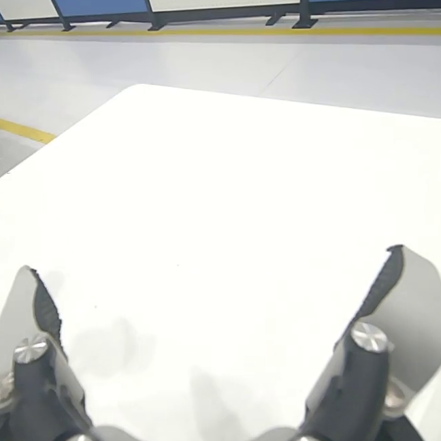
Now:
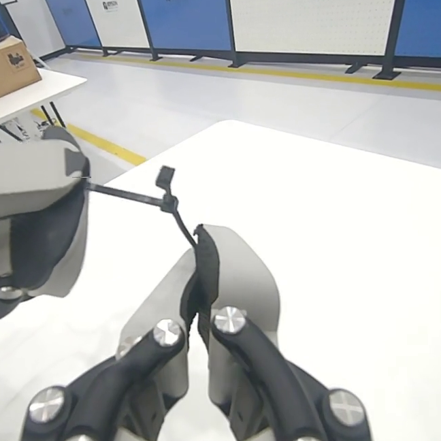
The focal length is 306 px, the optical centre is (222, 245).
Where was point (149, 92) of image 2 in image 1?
[66, 68]
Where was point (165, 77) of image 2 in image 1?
[82, 48]
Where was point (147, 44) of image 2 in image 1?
[55, 13]
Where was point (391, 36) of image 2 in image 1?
out of view
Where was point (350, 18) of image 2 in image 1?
out of view
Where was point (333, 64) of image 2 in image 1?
[253, 17]
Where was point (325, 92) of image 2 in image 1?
[251, 47]
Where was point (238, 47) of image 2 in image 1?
[154, 7]
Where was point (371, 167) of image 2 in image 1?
[273, 108]
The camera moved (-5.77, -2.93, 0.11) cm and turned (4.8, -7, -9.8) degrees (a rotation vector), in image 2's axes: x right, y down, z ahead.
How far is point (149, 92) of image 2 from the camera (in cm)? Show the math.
In image 1: (66, 68)
Lens distortion: small
Corrected for the turn = (66, 68) rotated by (-4.8, 7, 9.8) degrees = (143, 89)
Parallax in x = 143 - 149 = -6 px, too small to triangulate
Estimated depth ≈ 274.8 cm
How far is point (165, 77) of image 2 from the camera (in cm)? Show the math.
In image 1: (82, 48)
Lens distortion: small
Corrected for the turn = (82, 48) rotated by (-4.8, 7, 9.8) degrees = (160, 73)
Parallax in x = 160 - 165 = -5 px, too small to triangulate
Estimated depth ≈ 294.9 cm
